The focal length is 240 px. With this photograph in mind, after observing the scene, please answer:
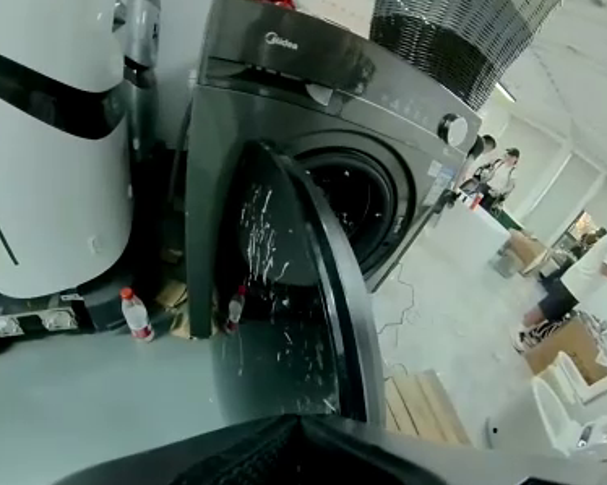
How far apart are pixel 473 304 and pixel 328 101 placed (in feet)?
7.952

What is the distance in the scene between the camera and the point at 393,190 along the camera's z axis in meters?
0.554

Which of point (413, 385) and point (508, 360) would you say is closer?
point (413, 385)

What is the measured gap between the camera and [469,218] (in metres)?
2.541

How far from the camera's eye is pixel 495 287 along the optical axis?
8.234 ft

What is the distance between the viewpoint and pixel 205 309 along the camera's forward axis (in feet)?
2.011

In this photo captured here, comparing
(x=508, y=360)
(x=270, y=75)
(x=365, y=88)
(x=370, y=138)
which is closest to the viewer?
(x=270, y=75)

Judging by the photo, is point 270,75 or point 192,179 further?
point 192,179

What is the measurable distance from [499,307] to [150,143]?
3288mm

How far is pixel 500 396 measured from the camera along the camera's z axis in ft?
4.146

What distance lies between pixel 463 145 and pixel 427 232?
262.6 centimetres

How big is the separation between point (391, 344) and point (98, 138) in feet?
5.200

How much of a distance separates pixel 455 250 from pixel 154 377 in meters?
3.094

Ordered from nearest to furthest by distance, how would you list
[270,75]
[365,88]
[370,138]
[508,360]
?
1. [270,75]
2. [365,88]
3. [370,138]
4. [508,360]

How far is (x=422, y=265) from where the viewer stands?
87.80 inches

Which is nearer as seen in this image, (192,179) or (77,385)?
(192,179)

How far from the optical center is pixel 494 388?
4.301 feet

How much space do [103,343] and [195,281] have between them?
1.439 feet

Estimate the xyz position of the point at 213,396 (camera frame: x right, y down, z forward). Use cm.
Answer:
(-26.8, 44.7, 60.0)

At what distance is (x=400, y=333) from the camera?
1.452m

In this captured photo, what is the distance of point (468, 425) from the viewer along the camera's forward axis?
3.356 feet

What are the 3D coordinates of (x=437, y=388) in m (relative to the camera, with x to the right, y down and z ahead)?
(0.738, 0.751, 1.074)

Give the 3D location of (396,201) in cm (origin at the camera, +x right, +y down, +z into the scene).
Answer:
(22.0, -10.1, 57.7)
